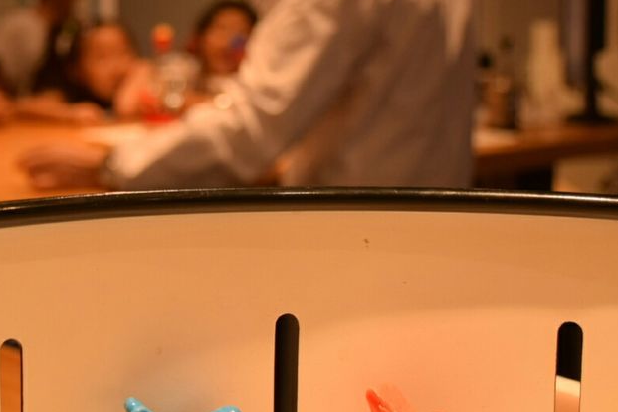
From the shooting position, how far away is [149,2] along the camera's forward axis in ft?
17.1

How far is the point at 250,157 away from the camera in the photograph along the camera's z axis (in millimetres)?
1685

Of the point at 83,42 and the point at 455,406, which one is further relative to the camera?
the point at 83,42

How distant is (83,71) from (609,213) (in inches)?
119

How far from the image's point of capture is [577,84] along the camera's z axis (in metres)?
3.47

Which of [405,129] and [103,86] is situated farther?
[103,86]

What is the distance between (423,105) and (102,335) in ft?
3.93

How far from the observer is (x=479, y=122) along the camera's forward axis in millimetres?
3343

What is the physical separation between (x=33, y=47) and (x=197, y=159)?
9.34ft

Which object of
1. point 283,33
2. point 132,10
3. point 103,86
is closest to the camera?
point 283,33

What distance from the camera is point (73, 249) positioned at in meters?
0.62

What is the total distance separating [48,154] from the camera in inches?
77.3

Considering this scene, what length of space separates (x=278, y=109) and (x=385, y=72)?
0.18 m

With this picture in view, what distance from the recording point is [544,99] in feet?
11.5

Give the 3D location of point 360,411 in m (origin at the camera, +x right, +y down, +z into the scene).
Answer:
(0.03, 0.12, 0.69)

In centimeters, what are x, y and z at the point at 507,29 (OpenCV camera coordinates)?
(87, -78, 533)

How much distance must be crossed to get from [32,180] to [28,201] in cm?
146

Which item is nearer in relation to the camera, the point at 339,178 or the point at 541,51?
the point at 339,178

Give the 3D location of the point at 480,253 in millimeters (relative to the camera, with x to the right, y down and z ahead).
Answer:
(96, 26, 682)

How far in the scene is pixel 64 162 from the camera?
6.42 feet

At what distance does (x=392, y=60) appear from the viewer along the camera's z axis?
172 cm

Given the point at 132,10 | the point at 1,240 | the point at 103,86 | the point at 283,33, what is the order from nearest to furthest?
the point at 1,240 < the point at 283,33 < the point at 103,86 < the point at 132,10

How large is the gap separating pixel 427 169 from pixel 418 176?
0.08ft
